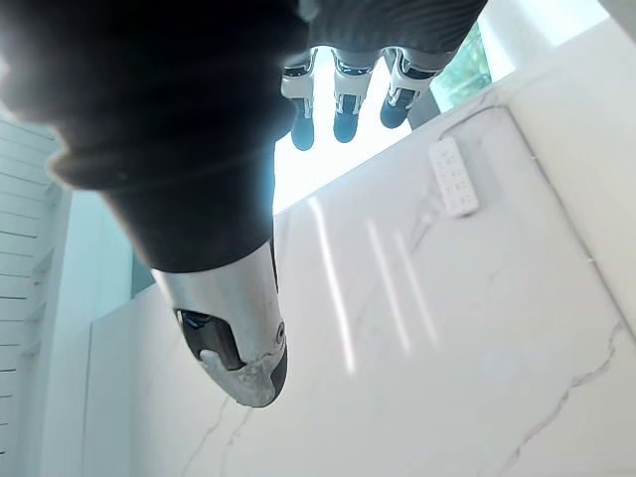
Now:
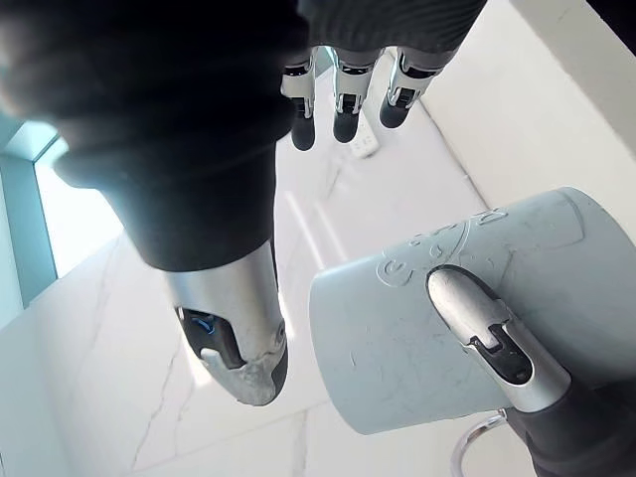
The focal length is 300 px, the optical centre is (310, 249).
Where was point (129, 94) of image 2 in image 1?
on the gripper
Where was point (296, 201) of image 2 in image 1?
[377, 247]
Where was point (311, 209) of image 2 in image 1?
[392, 259]
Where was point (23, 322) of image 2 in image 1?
[126, 311]
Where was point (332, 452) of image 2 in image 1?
out of view
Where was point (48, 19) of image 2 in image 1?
on the gripper
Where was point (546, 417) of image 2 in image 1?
out of view
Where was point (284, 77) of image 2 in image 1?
on the gripper
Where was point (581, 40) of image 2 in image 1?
out of view
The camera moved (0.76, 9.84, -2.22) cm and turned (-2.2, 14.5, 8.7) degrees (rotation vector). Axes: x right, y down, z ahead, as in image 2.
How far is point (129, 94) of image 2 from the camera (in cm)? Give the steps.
Match in image 1: it moves with the camera, so can't triangulate
Estimated depth ≈ 4.4 cm
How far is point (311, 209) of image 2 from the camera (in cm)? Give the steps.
Match in image 1: (392, 259)
Lens distortion: small
With the camera's turn undone = (392, 259) rotated by (2.2, -14.5, -8.7) degrees = (314, 241)
Shift in y = 241 − 209 = 32 px
Pixels from centre = 241 − 249 = -8 px
Depth = (focal length × move down − pixels from centre × move ahead) / shift = (300 × 9.84 − (-8) × (-2.22)) / 32 = (2952 − 17.76) / 32 = 2934.24 / 32 = 91.7 cm
